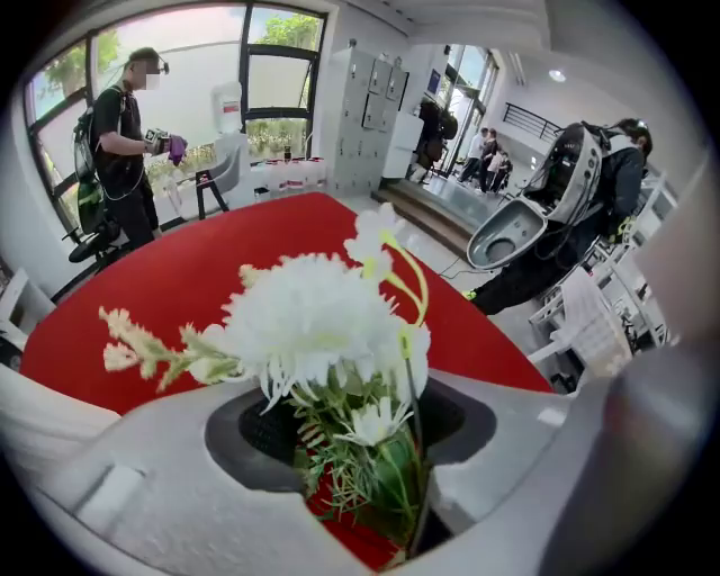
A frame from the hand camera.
Camera-to-point at (285, 192) range?
Answer:
189.6 centimeters
Could you estimate how far the point at (437, 381) is from the camera?
Answer:
7.4 centimeters
What distance is the point at (421, 250) from the camera at?
Answer:
176.7 centimeters
What's the difference between how far the point at (425, 205) is and how far the point at (236, 181) is from the camera?
Answer:
120.6 centimeters
